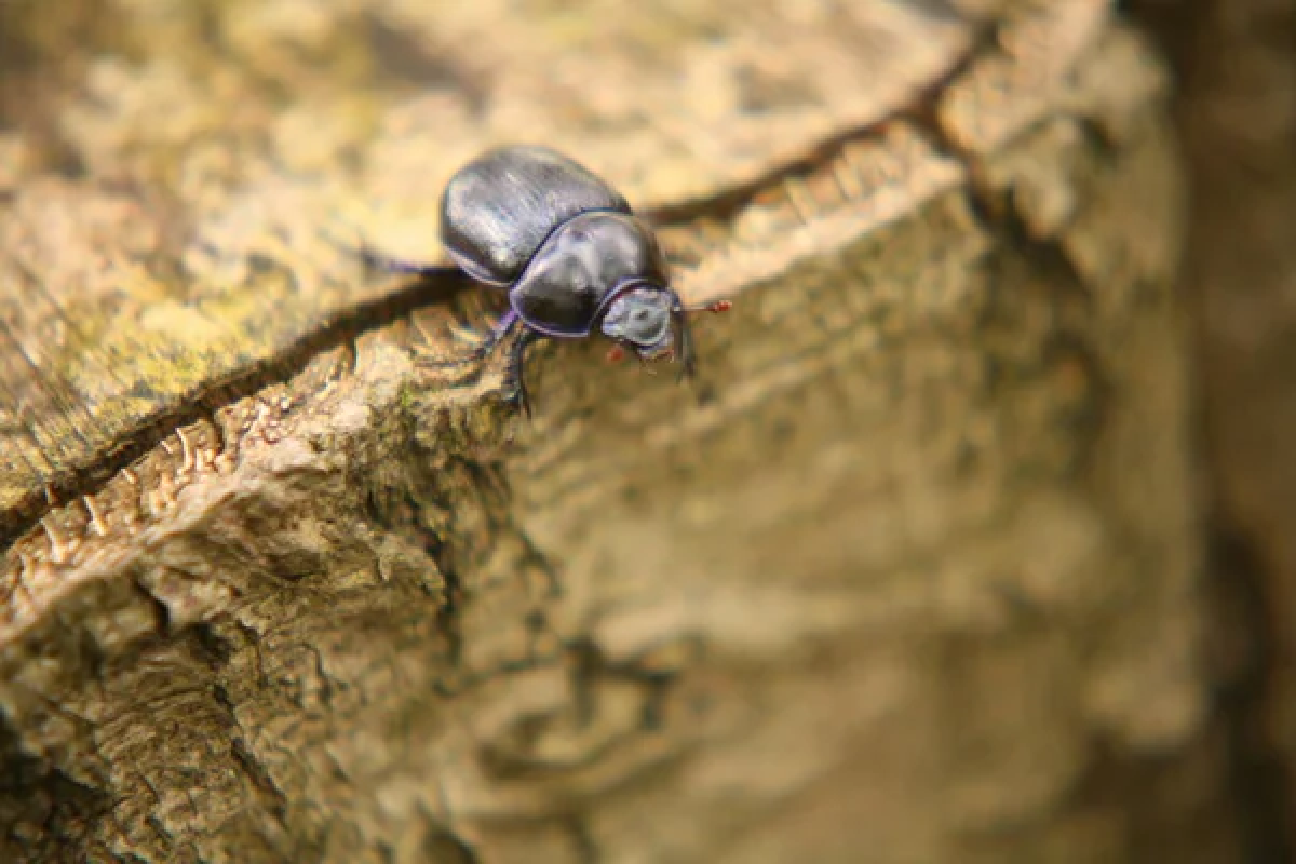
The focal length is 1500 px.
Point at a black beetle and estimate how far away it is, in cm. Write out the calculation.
Pixel: (560, 255)
Edge pixels: (452, 182), (694, 359)
Size in pixels = sqrt((694 - 452)**2 + (359 - 182)**2) = 300 px
True size ~ 1.6 cm
Distance from the camera = focal length * true size / size in pixels = 1500 * 1.6 / 300 = 8.0 cm
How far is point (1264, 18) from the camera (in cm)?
10.1
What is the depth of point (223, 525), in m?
0.069
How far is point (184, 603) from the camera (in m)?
0.069
